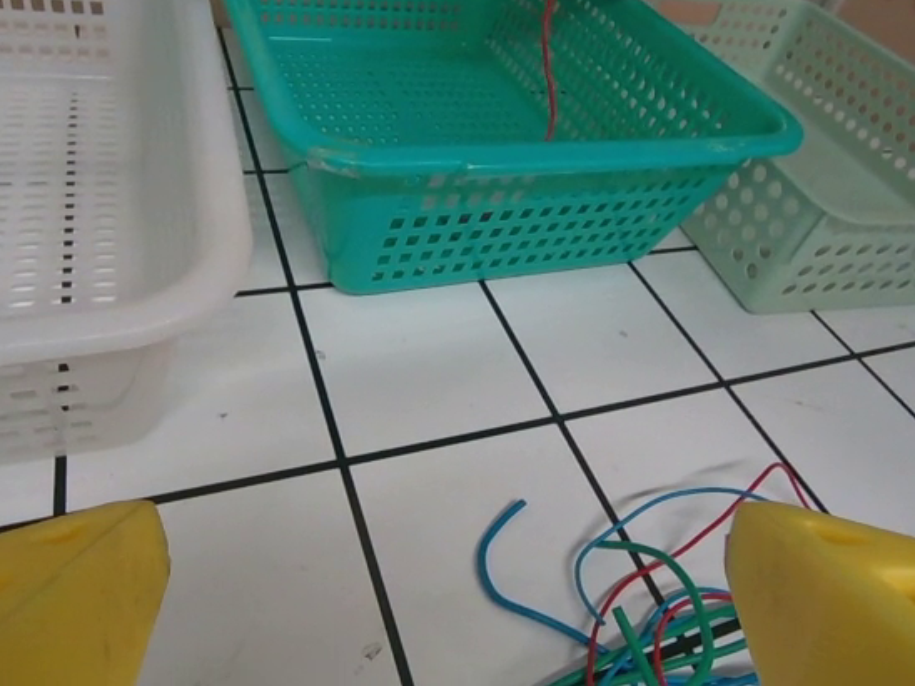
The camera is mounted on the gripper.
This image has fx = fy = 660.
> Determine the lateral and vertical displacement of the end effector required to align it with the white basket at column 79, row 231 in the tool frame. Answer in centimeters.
17.7 centimeters to the left and 4.3 centimeters down
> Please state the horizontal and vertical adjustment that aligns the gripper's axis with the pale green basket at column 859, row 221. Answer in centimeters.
20.2 centimeters to the right and 3.8 centimeters down
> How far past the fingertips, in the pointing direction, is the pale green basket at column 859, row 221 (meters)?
0.233 meters
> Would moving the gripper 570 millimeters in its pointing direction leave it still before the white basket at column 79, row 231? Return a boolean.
false
